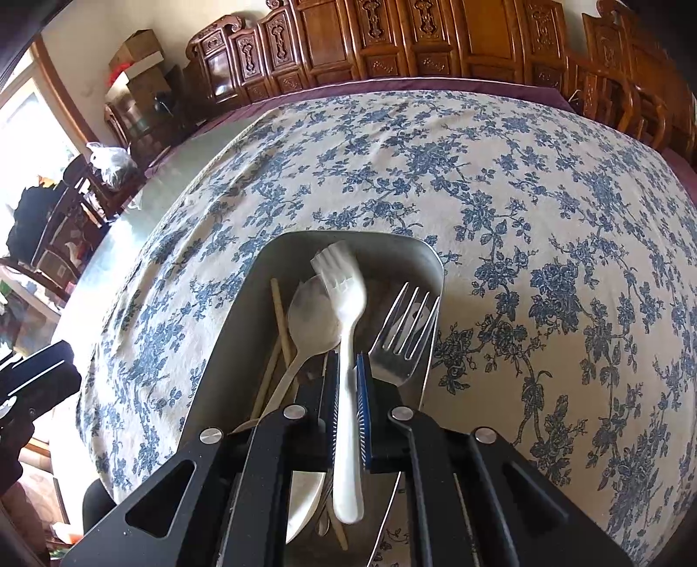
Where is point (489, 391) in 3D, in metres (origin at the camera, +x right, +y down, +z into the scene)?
(0.090, 0.061, 0.144)

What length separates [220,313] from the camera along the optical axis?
0.23m

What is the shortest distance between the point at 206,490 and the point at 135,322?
1.084 ft

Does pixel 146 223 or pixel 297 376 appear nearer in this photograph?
pixel 297 376

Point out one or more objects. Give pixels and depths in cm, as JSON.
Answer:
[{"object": "grey metal tray", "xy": [235, 349], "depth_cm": 16.2}, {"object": "pale spoon", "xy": [314, 314], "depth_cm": 17.1}, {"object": "metal fork", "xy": [404, 336], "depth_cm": 14.3}, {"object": "white plastic fork", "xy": [343, 300], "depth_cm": 15.7}]

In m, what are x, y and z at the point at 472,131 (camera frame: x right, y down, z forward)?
(0.176, -0.228, 0.295)

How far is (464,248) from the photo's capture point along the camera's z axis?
20.2 cm

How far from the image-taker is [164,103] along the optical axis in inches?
40.37

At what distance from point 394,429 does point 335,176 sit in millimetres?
287

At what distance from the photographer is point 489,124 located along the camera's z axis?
0.976 feet

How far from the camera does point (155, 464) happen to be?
6.45 inches

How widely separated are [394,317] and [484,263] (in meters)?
0.10

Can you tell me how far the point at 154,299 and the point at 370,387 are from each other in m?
0.31

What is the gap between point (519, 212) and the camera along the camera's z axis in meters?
0.21

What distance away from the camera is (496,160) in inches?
9.90

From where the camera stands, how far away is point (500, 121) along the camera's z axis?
301mm

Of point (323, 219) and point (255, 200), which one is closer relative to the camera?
point (323, 219)

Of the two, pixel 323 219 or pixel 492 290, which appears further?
pixel 323 219
